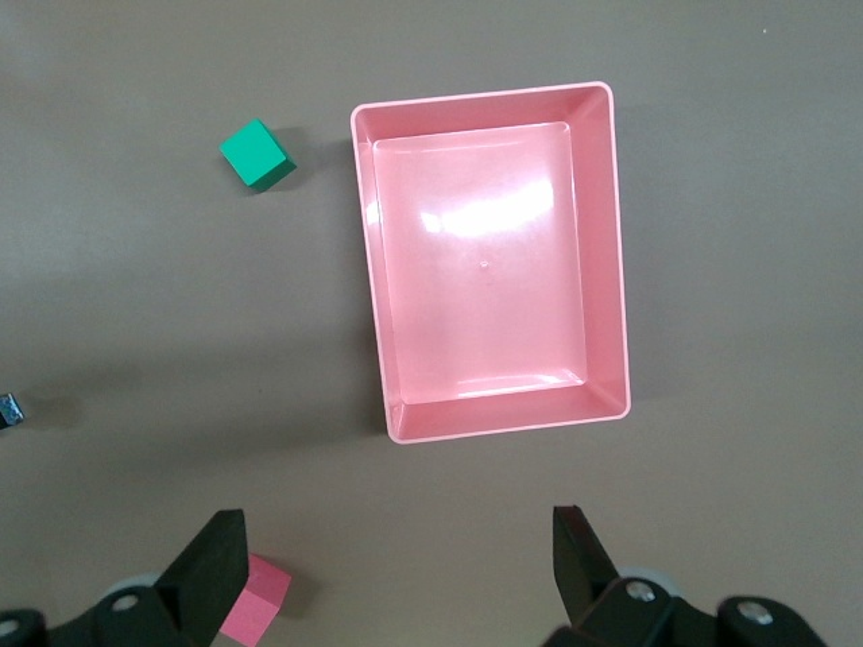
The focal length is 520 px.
> At which pixel can you see a pink tray, and how far away, in centimetres?
(x=608, y=243), 51.3 cm
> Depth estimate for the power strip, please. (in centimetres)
not in the image
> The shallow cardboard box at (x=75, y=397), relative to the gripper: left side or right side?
not found
